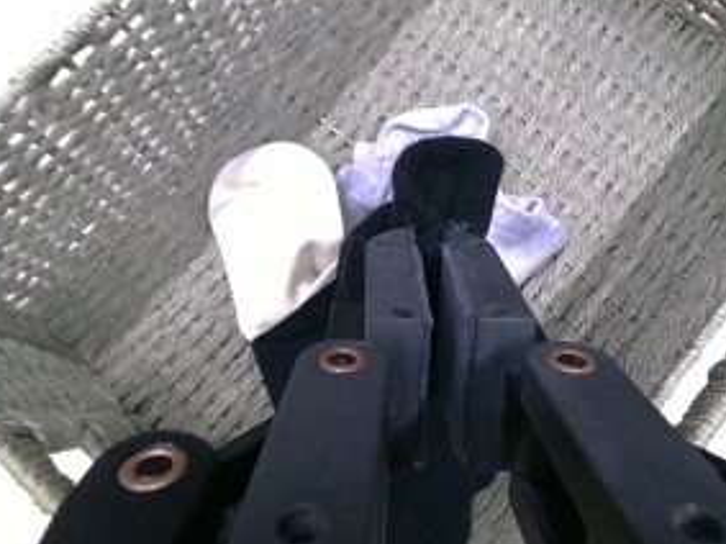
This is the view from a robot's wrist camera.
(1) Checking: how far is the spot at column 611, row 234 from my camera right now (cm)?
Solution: Around 30.1 cm.
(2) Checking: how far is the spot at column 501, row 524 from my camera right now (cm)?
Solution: Around 27.4 cm.
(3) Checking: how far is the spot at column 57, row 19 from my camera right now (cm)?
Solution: Around 34.5 cm.
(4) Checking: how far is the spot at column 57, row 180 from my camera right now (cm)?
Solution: Around 24.8 cm.
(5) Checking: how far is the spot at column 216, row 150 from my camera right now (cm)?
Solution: Around 31.9 cm.
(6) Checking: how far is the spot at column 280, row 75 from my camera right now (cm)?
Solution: Around 32.6 cm.
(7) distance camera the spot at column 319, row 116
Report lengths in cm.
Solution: 32.1 cm from the camera.
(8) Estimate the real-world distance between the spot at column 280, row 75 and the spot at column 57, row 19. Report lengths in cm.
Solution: Best guess: 14.4 cm.
